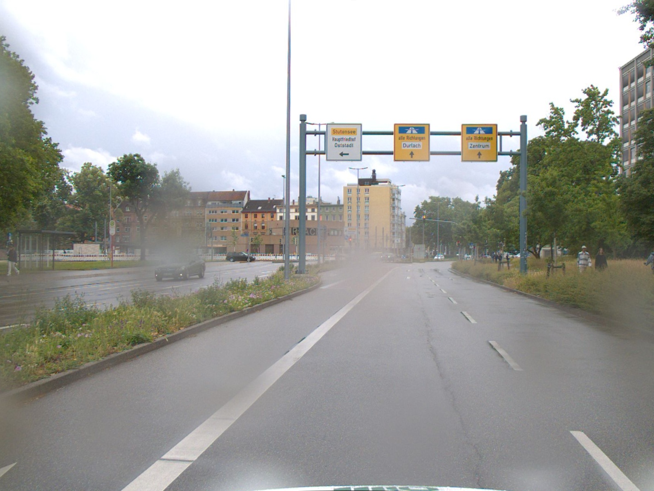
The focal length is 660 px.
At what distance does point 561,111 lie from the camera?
5922cm

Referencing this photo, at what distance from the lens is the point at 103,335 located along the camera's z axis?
943cm

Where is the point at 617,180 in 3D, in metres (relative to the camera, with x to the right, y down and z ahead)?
(19.77, -4.23, 44.32)

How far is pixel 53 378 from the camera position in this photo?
6.90 meters

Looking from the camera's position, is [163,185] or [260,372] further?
[163,185]

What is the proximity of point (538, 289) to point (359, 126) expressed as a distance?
11.7m

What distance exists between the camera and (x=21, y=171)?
40.8 m

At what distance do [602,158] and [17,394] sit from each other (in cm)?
6261

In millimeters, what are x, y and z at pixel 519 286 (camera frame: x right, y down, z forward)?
(8236, 1663, 27942)

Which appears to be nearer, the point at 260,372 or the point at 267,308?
the point at 260,372

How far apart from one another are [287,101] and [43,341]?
19698 mm

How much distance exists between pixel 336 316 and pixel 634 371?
7.47 metres

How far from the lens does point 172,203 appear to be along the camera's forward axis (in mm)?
71222

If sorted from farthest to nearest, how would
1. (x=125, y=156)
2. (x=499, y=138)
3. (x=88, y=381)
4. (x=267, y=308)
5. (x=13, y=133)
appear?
(x=125, y=156) > (x=13, y=133) > (x=499, y=138) > (x=267, y=308) > (x=88, y=381)

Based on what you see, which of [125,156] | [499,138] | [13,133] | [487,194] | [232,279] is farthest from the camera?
[125,156]

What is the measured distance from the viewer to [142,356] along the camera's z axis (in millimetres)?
8862

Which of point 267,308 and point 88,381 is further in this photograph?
point 267,308

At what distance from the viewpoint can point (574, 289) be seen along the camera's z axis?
58.9 ft

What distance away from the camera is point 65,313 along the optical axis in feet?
34.0

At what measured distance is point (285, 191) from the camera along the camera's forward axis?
2684 centimetres

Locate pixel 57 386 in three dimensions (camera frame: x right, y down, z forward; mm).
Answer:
(-2709, 1352, 6743)

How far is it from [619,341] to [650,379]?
3.69m

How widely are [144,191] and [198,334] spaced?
6093cm
